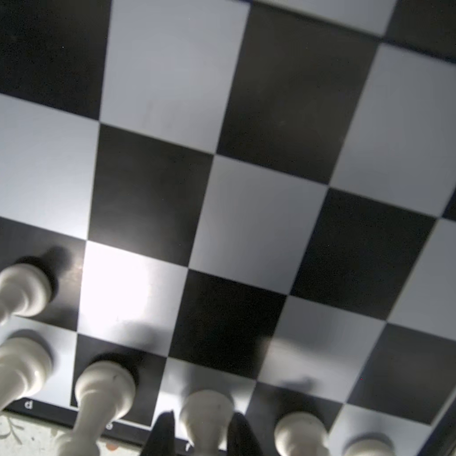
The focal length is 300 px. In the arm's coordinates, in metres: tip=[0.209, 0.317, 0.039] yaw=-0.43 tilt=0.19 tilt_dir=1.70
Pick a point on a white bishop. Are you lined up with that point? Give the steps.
White bishop: pixel (206, 442)
Where the gripper would land: (198, 430)
Error right in the picture ≈ 0.003 m
Error up in the picture ≈ -0.001 m
Picture right, in the arm's axes = (cos(yaw), sin(yaw)) = (cos(-0.43), sin(-0.43)) = (0.909, -0.417)
Picture up, in the arm's axes = (-sin(yaw), cos(yaw)) = (0.417, 0.909)
Move = error right × picture right + error up × picture up = 0.003 × (0.909, -0.417) + (-0.001) × (0.417, 0.909) = (0.002, -0.002) m
New position = tip + move = (0.209, 0.317) + (0.002, -0.002) = (0.211, 0.315) m
Distance to move = √(0.002² + (-0.002)²) = 0.003 m
Lined up (within 0.02 m)? 0.003 < 0.02, so yes
